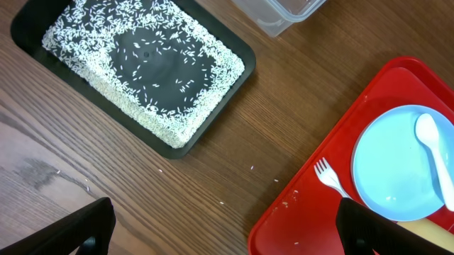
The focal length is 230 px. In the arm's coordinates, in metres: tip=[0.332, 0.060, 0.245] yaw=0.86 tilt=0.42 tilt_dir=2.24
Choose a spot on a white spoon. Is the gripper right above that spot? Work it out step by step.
White spoon: at (428, 135)
Where the gripper would land: (212, 142)
Offset right in the image ≈ 0.343 m
Offset up in the image ≈ 0.014 m
Image right, in the arm's axes = (cos(yaw), sin(yaw)) = (cos(0.86), sin(0.86)) = (0.652, 0.758)
Image up, in the arm's axes = (-sin(yaw), cos(yaw)) = (-0.758, 0.652)
Move = offset right · image right + offset up · image up = 0.343 · (0.652, 0.758) + 0.014 · (-0.758, 0.652) = (0.213, 0.269) m
Target = tip + move = (0.332, 0.060) + (0.213, 0.269) = (0.545, 0.329) m
Length of the move = √(0.213² + 0.269²) = 0.343 m
Lined up (within 0.02 m)? 0.343 ≥ 0.02, so no
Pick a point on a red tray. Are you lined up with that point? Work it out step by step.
Red tray: at (294, 230)
Where the gripper would land: (212, 142)
Offset right in the image ≈ 0.133 m
Offset up in the image ≈ -0.142 m
Image right, in the arm's axes = (cos(yaw), sin(yaw)) = (cos(0.86), sin(0.86)) = (0.652, 0.758)
Image up, in the arm's axes = (-sin(yaw), cos(yaw)) = (-0.758, 0.652)
Move = offset right · image right + offset up · image up = 0.133 · (0.652, 0.758) + (-0.142) · (-0.758, 0.652) = (0.194, 0.008) m
Target = tip + move = (0.332, 0.060) + (0.194, 0.008) = (0.526, 0.068) m
Length of the move = √(0.194² + 0.008²) = 0.194 m
Lined up (within 0.02 m)? 0.194 ≥ 0.02, so no
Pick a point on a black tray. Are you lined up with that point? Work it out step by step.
Black tray: at (40, 13)
Where the gripper would land: (212, 142)
Offset right in the image ≈ -0.228 m
Offset up in the image ≈ 0.172 m
Image right, in the arm's axes = (cos(yaw), sin(yaw)) = (cos(0.86), sin(0.86)) = (0.652, 0.758)
Image up, in the arm's axes = (-sin(yaw), cos(yaw)) = (-0.758, 0.652)
Move = offset right · image right + offset up · image up = -0.228 · (0.652, 0.758) + 0.172 · (-0.758, 0.652) = (-0.279, -0.061) m
Target = tip + move = (0.332, 0.060) + (-0.279, -0.061) = (0.053, -0.001) m
Length of the move = √((-0.279)² + (-0.061)²) = 0.286 m
Lined up (within 0.02 m)? 0.286 ≥ 0.02, so no
